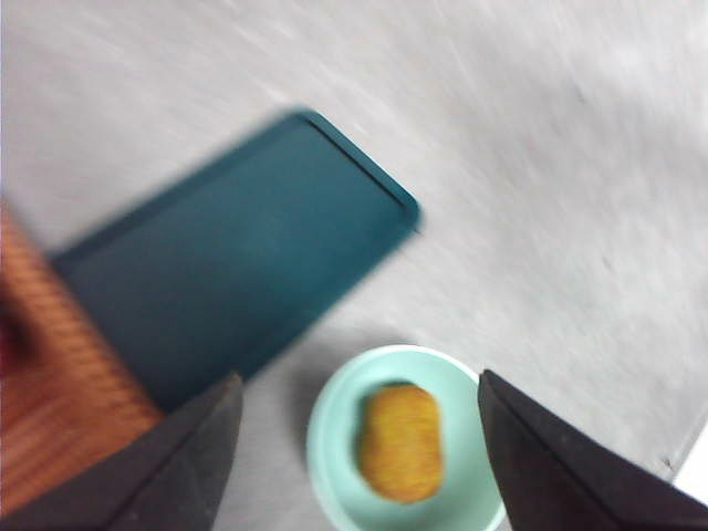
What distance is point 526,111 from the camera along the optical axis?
19.86 inches

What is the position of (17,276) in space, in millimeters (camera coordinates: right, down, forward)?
(-200, 6, 293)

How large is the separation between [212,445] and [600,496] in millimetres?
71

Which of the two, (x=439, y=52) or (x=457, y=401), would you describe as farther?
(x=439, y=52)

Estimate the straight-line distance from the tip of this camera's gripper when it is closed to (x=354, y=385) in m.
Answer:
0.229

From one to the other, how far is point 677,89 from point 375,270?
420mm

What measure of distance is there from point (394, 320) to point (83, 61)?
35.9 cm

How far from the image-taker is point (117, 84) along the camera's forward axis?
44.5 cm

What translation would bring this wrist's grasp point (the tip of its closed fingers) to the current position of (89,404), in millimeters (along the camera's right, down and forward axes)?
(-158, 50, 168)

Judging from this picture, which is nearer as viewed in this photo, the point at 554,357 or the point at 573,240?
the point at 554,357

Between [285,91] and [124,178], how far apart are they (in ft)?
0.543

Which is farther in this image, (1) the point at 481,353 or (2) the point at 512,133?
(2) the point at 512,133

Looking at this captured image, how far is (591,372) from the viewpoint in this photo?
39.0cm

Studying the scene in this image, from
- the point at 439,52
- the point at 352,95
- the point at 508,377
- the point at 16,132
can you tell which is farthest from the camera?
the point at 439,52

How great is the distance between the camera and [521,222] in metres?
0.443

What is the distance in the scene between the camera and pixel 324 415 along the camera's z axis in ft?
1.042

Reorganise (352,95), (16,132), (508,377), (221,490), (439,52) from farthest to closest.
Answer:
1. (439,52)
2. (352,95)
3. (16,132)
4. (508,377)
5. (221,490)

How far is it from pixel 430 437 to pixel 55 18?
1.622 feet

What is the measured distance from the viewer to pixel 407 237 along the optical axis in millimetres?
415

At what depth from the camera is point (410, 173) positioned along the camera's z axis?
1.475 ft

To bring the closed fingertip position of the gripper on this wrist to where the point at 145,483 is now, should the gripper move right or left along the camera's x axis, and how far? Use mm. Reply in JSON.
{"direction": "left", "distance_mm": 35}

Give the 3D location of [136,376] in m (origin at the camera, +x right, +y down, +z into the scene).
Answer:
(-0.149, 0.073, 0.334)

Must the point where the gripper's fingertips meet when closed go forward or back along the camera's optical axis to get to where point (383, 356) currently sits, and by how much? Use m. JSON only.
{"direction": "forward", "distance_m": 0.205}

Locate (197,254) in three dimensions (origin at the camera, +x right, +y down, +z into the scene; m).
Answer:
(-0.125, -0.008, 0.380)

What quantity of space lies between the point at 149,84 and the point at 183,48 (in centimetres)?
5.4

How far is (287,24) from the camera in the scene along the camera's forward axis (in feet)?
1.670

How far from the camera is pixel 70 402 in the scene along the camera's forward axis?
0.313m
